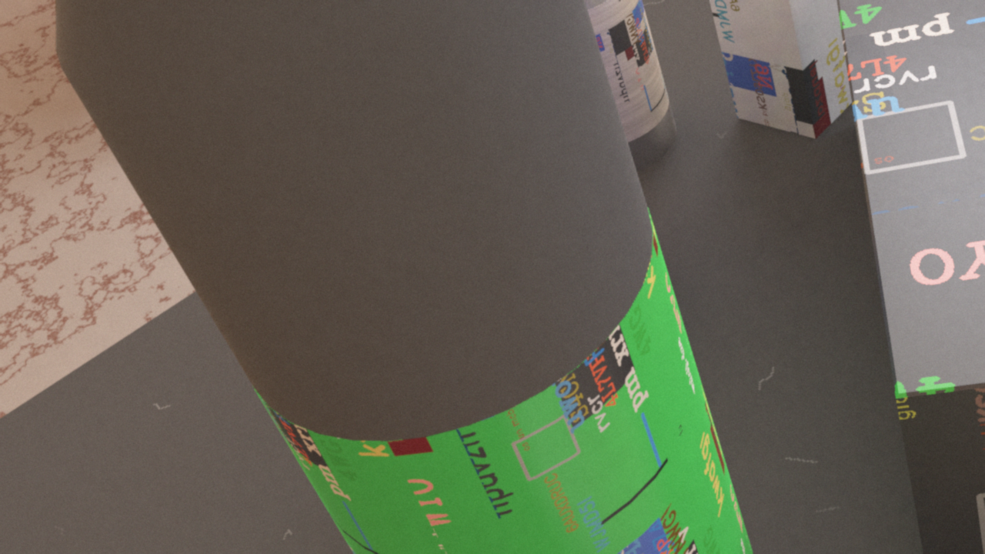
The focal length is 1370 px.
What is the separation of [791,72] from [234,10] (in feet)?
1.149

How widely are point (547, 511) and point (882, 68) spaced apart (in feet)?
0.724

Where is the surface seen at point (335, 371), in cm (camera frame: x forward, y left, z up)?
(24.0, 2.7, -1.6)

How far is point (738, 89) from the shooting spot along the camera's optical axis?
54.0 cm

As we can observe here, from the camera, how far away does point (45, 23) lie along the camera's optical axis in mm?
2615

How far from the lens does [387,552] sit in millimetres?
280

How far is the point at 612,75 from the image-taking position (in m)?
0.519

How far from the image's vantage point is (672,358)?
27.6cm

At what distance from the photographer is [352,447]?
0.255m

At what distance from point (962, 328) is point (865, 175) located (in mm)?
68

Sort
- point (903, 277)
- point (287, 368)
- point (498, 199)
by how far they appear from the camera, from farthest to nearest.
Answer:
point (903, 277) > point (287, 368) > point (498, 199)

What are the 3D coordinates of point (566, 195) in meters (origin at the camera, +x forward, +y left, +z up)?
(0.233, -0.013, 0.014)

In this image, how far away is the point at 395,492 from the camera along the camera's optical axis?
26.1 centimetres

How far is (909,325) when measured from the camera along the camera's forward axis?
340 millimetres

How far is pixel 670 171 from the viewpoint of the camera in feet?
1.776

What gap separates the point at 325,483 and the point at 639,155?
11.77 inches

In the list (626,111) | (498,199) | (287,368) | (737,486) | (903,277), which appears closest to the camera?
(498,199)

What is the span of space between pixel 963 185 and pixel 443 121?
0.211m

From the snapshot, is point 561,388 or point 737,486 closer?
point 561,388

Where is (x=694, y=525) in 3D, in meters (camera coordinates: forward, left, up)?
(0.294, -0.043, -0.053)

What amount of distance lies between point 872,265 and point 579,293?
9.95 inches

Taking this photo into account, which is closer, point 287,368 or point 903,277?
point 287,368
